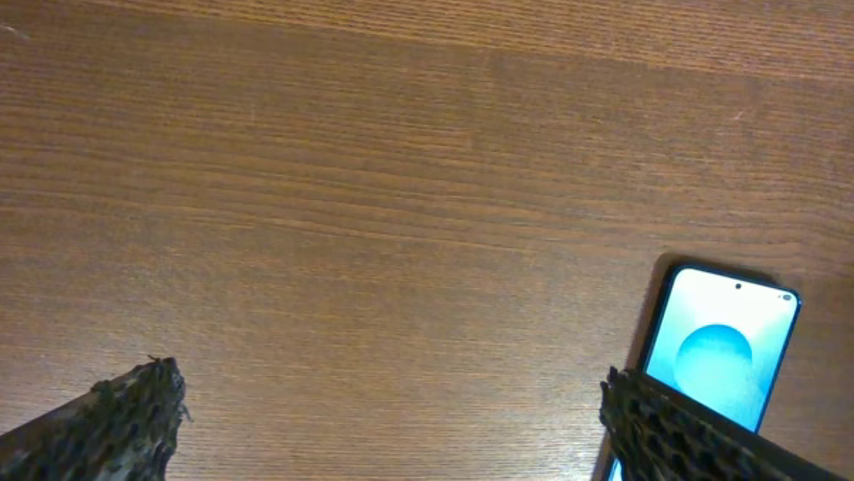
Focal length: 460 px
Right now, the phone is 24 cm from the gripper tips.
